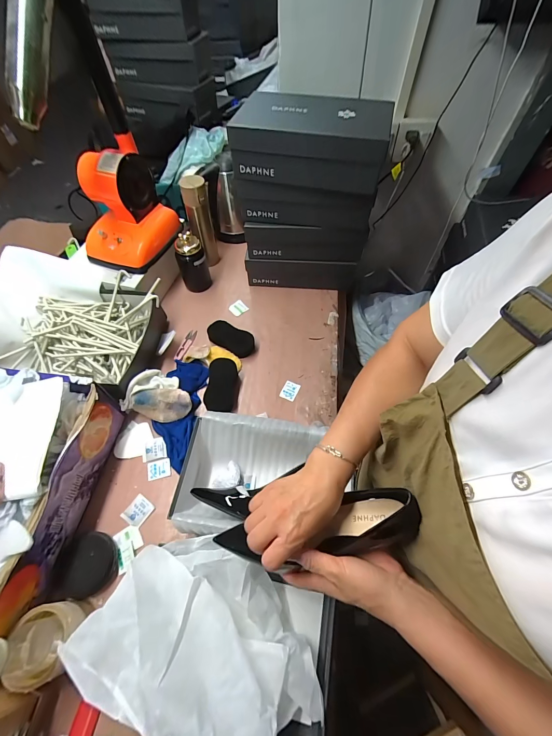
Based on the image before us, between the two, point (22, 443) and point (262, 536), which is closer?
point (262, 536)

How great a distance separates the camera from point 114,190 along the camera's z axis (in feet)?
2.18

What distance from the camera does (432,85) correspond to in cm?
71.8

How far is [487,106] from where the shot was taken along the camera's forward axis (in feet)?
2.33

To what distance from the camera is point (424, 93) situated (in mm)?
719

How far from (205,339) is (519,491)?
2.252 feet

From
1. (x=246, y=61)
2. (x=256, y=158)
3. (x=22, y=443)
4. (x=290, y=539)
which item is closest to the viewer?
(x=290, y=539)

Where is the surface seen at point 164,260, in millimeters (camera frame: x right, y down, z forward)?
(-291, -280, 782)

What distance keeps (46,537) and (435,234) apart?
4.085ft

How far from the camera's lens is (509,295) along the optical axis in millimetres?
220

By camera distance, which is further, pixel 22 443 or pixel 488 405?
pixel 22 443

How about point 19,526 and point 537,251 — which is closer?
point 537,251

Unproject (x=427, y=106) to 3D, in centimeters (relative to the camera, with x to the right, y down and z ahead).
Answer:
(37.1, -64.1, 73.3)

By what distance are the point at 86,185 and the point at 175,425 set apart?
0.59 metres

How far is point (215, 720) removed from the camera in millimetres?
364

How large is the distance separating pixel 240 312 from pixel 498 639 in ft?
2.46

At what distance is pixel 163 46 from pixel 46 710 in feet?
4.81

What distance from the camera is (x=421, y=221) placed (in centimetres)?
92.5

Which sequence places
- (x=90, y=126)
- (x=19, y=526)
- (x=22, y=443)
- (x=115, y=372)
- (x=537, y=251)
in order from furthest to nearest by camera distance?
(x=90, y=126)
(x=115, y=372)
(x=22, y=443)
(x=19, y=526)
(x=537, y=251)

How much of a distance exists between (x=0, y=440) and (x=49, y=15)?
2.158ft

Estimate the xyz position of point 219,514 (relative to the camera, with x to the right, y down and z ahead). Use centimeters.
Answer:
(-9.7, 25.2, 51.5)

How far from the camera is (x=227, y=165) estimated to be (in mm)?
805

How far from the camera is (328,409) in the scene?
66.5 cm
